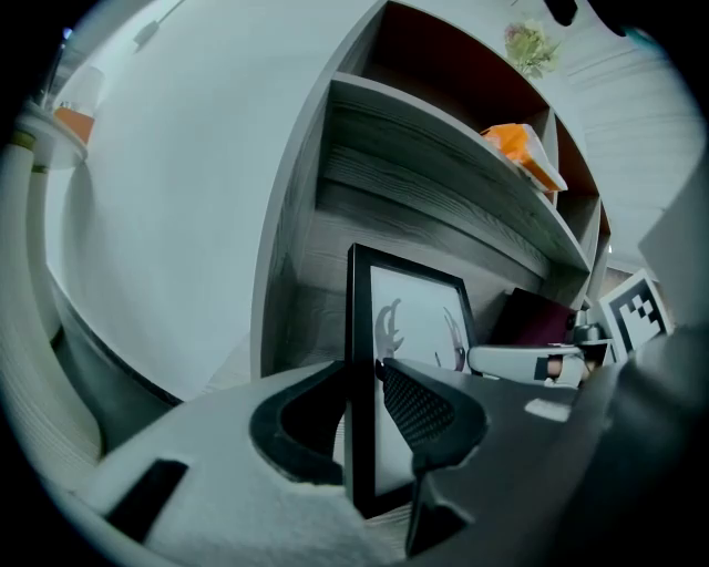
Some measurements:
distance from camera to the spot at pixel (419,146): 0.152 m
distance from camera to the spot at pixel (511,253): 0.278 m
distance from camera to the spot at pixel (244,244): 0.232 m
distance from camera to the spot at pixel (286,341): 0.267 m
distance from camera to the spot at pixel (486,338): 0.342 m
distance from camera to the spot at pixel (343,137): 0.172 m
